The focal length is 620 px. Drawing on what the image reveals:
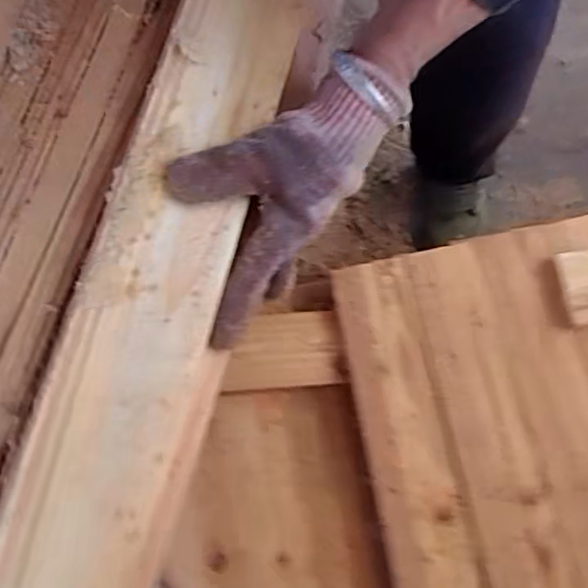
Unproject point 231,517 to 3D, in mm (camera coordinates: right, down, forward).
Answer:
(-59, 209, 599)

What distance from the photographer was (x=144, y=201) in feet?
1.086

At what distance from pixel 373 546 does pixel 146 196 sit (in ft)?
1.384

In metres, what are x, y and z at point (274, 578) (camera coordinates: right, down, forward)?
(-0.018, 0.262, 0.590)

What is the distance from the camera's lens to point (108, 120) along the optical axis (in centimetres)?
36.4

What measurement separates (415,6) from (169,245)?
187 mm

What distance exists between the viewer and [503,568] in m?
0.550

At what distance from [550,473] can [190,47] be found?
0.470 metres

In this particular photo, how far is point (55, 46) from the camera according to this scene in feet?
1.186

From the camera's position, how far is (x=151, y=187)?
0.332 metres

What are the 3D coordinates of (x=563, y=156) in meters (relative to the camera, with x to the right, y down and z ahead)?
(0.431, -0.222, 0.981)

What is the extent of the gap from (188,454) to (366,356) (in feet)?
0.889

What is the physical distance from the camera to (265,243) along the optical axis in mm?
360

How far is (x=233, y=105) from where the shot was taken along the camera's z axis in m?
0.362

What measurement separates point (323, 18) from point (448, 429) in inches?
14.62

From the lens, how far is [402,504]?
0.560 meters

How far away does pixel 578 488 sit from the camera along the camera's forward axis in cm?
56.0

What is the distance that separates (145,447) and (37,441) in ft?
0.174
